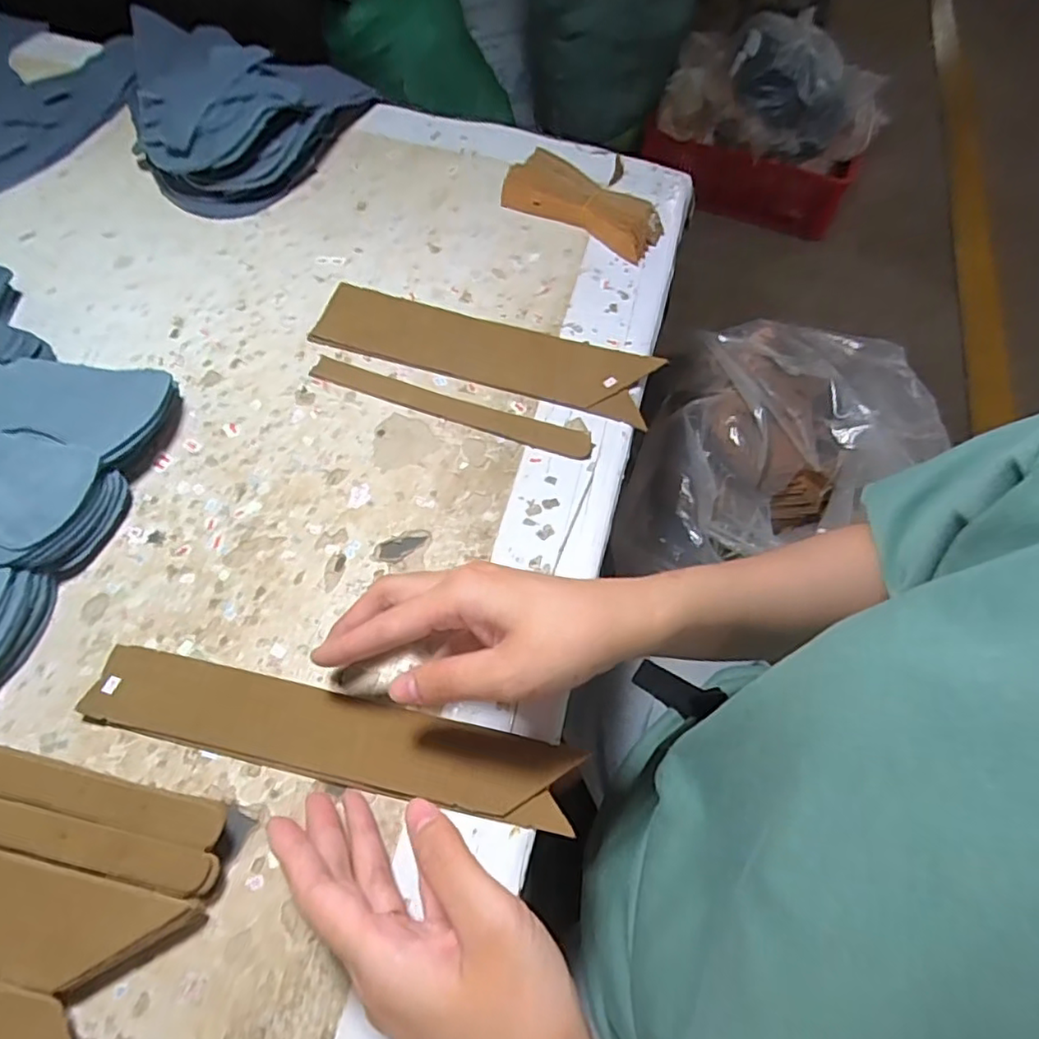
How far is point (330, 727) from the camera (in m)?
0.302
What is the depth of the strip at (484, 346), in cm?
43.7
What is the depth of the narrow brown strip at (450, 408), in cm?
40.8
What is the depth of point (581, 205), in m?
0.495
